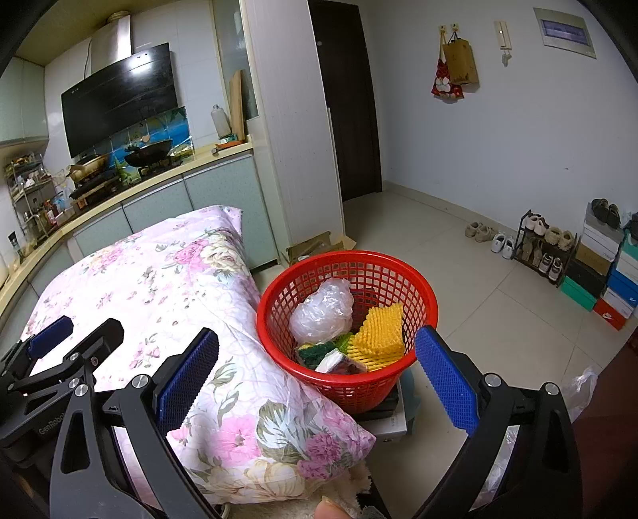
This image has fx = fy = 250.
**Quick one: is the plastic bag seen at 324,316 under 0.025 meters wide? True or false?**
false

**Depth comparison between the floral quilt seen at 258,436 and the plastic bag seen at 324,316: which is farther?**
the plastic bag

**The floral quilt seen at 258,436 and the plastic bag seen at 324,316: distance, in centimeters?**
17.0 centimeters

